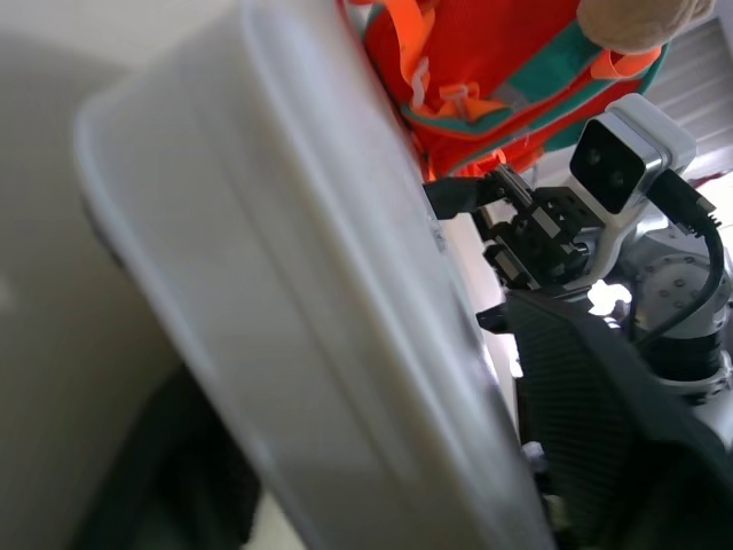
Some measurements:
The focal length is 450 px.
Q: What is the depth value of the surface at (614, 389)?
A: That's 2.5 inches.
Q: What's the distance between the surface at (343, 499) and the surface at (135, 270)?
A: approx 1.6 inches
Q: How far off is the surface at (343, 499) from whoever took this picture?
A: The surface at (343, 499) sits about 2.4 inches away.
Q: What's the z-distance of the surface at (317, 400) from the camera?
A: Roughly 2.3 inches.
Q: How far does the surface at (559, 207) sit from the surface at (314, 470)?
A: My estimate is 8.9 inches.
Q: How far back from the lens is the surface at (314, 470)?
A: Maybe 2.4 inches.
